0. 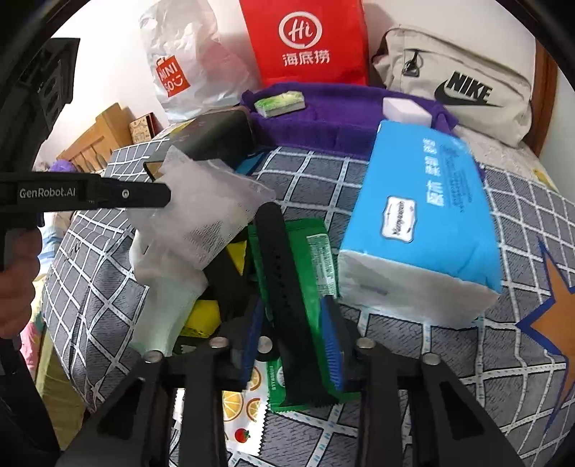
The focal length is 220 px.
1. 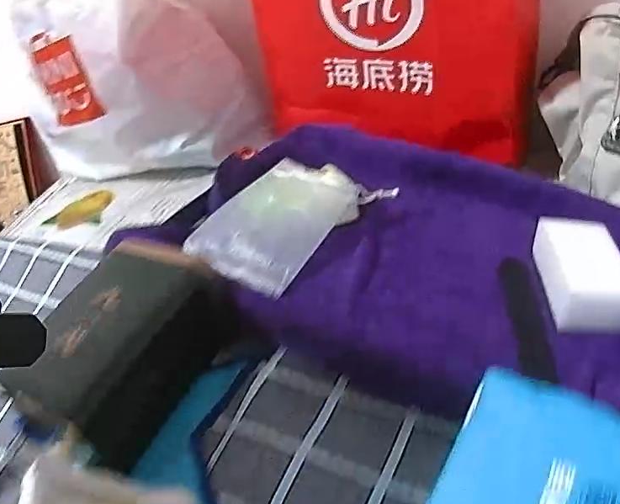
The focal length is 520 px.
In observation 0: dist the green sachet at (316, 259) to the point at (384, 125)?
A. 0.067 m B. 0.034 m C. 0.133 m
C
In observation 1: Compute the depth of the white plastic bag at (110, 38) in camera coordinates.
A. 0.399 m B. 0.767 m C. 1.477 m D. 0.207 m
A
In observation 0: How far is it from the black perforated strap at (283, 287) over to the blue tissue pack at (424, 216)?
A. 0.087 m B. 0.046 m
A
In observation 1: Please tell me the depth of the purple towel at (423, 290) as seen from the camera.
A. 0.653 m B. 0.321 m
B
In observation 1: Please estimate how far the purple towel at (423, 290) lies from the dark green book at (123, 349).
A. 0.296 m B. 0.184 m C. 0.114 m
B
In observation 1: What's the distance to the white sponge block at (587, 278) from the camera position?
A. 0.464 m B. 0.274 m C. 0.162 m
B
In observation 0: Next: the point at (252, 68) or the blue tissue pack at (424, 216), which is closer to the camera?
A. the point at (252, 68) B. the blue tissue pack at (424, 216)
B
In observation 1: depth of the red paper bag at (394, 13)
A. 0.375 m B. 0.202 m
A
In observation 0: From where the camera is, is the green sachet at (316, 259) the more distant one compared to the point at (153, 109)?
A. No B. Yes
A
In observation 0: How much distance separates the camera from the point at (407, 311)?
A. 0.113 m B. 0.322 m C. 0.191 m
A
